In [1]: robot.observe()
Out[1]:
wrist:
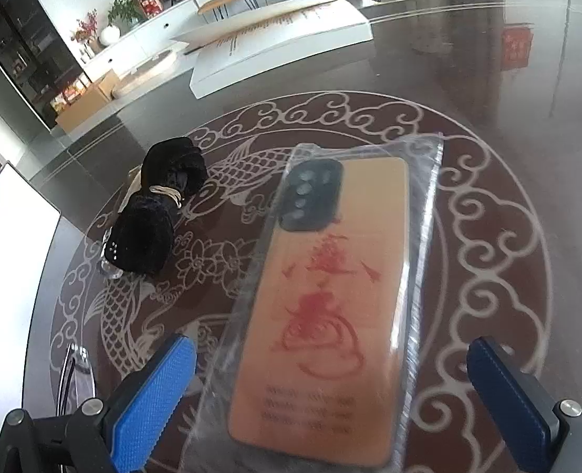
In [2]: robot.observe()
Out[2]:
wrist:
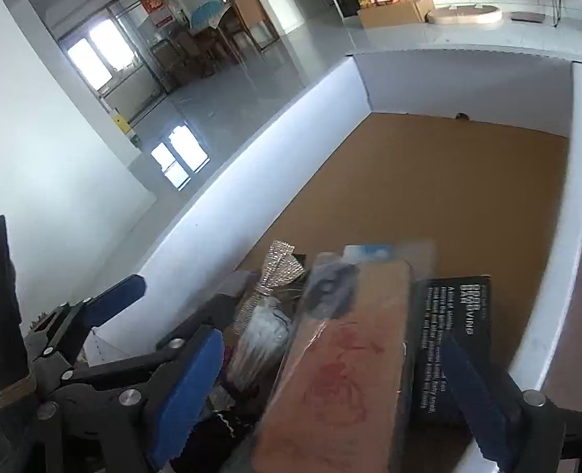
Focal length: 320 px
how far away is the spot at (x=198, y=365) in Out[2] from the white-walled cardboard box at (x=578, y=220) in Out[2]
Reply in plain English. approx 18 centimeters
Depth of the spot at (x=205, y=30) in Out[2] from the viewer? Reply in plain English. Maybe 346 centimeters.
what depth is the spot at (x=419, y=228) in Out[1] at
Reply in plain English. Looks like 15 centimeters.
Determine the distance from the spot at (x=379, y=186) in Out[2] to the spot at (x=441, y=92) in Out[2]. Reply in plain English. Estimated: 15 centimeters.
